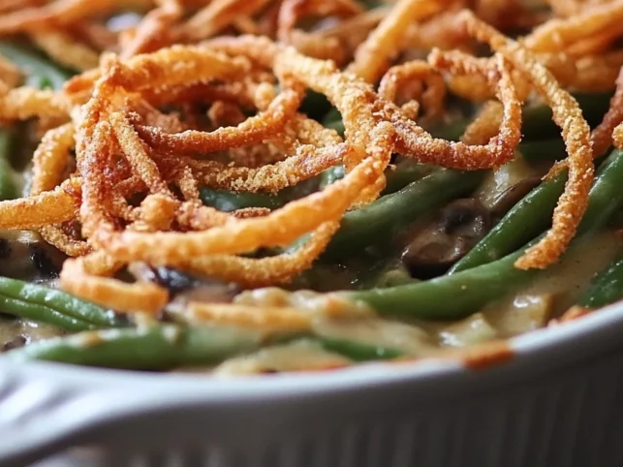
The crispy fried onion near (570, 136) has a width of 0.6 centimeters.
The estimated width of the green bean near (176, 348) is 0.9 centimeters.
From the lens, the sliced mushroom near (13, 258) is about 36.4 centimeters away.
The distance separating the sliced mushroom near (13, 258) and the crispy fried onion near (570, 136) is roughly 13.0 centimeters.
